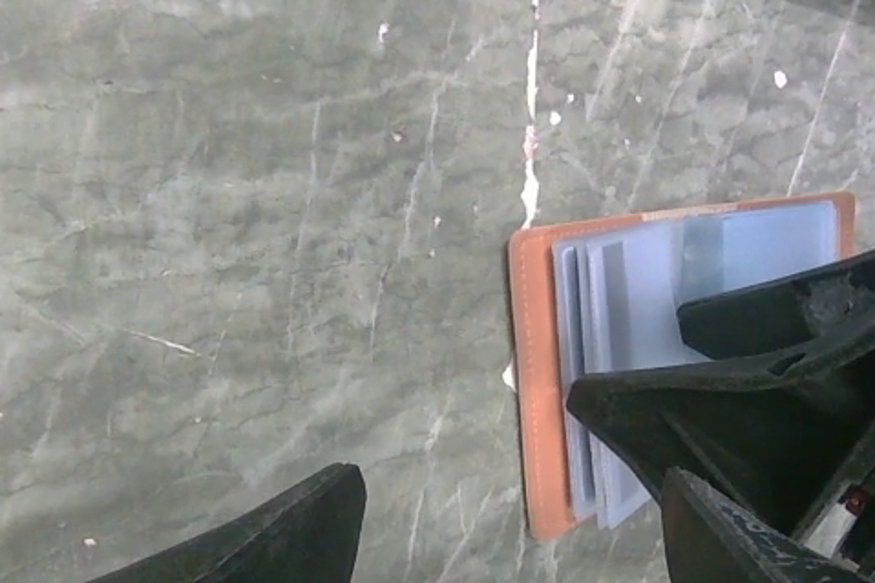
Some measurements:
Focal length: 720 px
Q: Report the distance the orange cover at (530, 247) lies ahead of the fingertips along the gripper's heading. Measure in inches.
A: 3.9 in.
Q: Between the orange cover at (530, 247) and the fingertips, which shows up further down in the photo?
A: The fingertips.
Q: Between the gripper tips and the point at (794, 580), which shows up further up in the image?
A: The gripper tips.
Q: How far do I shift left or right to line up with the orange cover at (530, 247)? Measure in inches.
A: Left: 0.2 in.
